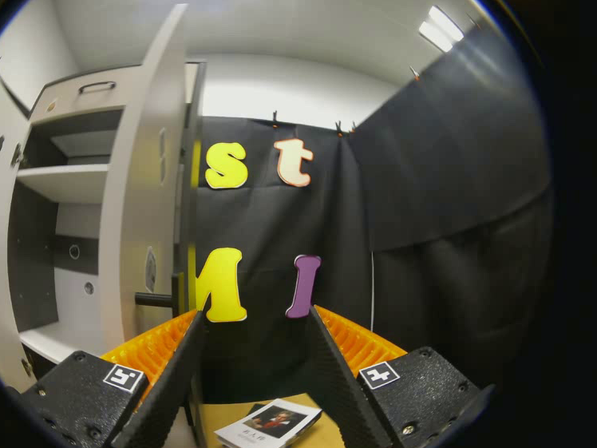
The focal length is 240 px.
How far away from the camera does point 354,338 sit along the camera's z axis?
0.109 meters

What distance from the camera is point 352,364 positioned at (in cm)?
8.8

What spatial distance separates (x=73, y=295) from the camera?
474 millimetres

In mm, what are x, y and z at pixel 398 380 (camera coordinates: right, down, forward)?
(43, 65, 63)

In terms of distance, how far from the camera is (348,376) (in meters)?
0.077

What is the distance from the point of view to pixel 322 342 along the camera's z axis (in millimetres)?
114

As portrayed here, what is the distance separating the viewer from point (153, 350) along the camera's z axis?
0.270 ft

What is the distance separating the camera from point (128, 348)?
0.077 m

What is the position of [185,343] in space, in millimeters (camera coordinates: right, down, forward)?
(-54, 70, 99)

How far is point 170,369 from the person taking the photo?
0.072 m

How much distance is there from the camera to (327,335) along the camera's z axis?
0.372ft
